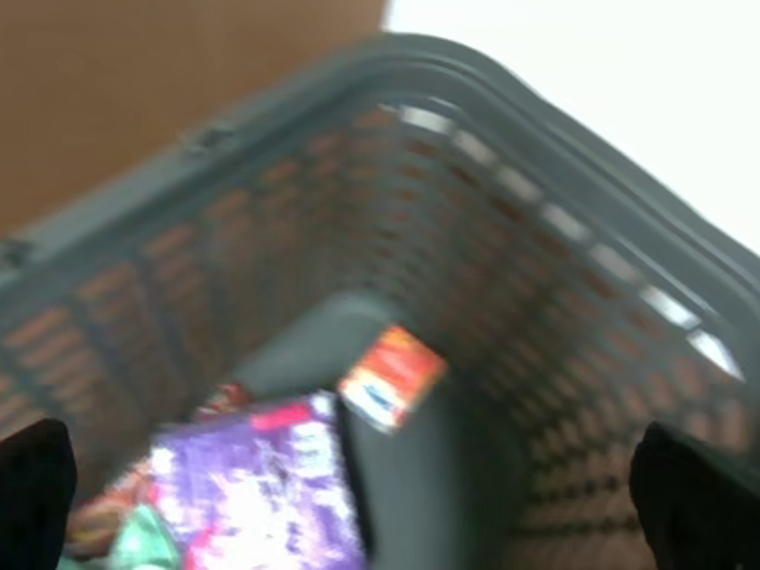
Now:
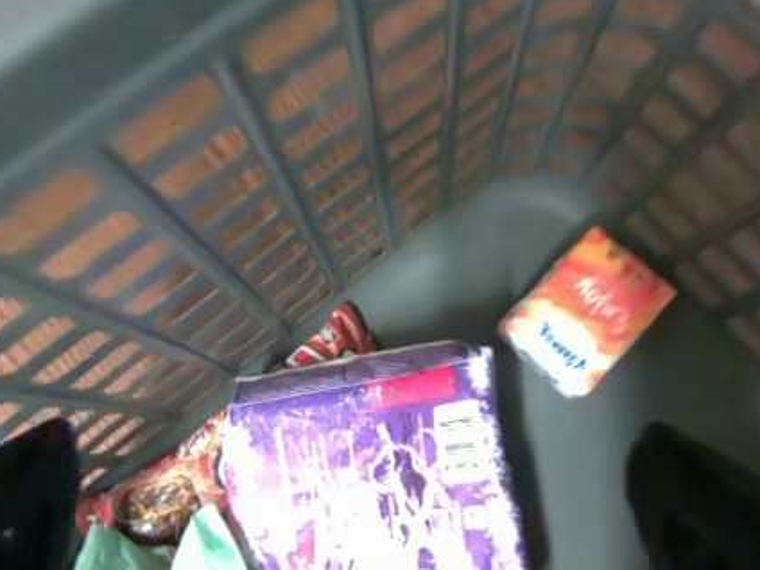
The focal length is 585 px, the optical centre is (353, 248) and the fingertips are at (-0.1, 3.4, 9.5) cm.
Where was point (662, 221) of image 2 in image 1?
[433, 318]
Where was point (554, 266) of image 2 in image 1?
[370, 347]
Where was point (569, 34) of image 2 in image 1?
[368, 209]
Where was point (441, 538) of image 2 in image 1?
[302, 513]
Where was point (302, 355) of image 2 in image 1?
[201, 414]
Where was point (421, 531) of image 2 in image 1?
[288, 508]
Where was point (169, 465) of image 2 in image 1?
[100, 499]
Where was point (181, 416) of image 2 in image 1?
[109, 466]
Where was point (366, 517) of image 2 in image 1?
[251, 499]
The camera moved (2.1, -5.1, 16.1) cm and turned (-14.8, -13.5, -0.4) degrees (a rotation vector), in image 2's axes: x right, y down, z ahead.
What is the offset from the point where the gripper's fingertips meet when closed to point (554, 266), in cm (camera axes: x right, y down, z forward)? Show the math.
Same point in image 1: (370, 347)
Lens distortion: small
With the camera's turn undone = (370, 347) rotated by (14.8, 13.5, 0.4) degrees = (511, 196)
Parallax in y = 196 - 266 = -70 px
Pixels from centre = 196 - 248 = -52 px
Depth = (focal length · move down - pixels from centre · move ahead) / parallax = (585 · (-5.1) - (-52) · 16.1) / (-70) = (-2983.5 - (-837.2)) / (-70) = -2146.3 / (-70) = 30.7 cm
Right of the camera = (x - centre x) · depth / focal length = (554 - 353) · 30.7 / 585 = 10.5 cm
Down from the camera = (y - centre y) · depth / focal length = (266 - 248) · 30.7 / 585 = 0.9 cm
From the fingertips = (right, down, depth) - fingertips = (10.5, 0.9, 30.7) - (-0.1, 3.4, 9.5) = (10.6, -2.5, 21.2) cm
Would closing now pinch that exact spot? no
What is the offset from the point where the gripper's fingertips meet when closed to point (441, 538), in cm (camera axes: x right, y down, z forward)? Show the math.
Same point in image 1: (302, 513)
Lens distortion: small
With the camera's turn undone = (302, 513) rotated by (14.8, 13.5, 0.4) degrees = (439, 347)
Parallax in y = 347 - 538 = -191 px
Pixels from centre = 347 - 248 = 99 px
Depth = (focal length · move down - pixels from centre · move ahead) / parallax = (585 · (-5.1) - 99 · 16.1) / (-191) = (-2983.5 - 1593.9) / (-191) = -4577.4 / (-191) = 24.0 cm
Right of the camera = (x - centre x) · depth / focal length = (441 - 353) · 24.0 / 585 = 3.6 cm
Down from the camera = (y - centre y) · depth / focal length = (538 - 248) · 24.0 / 585 = 11.9 cm
From the fingertips = (right, down, depth) - fingertips = (3.6, 11.9, 24.0) - (-0.1, 3.4, 9.5) = (3.7, 8.5, 14.5) cm
Would closing now pinch that exact spot? no
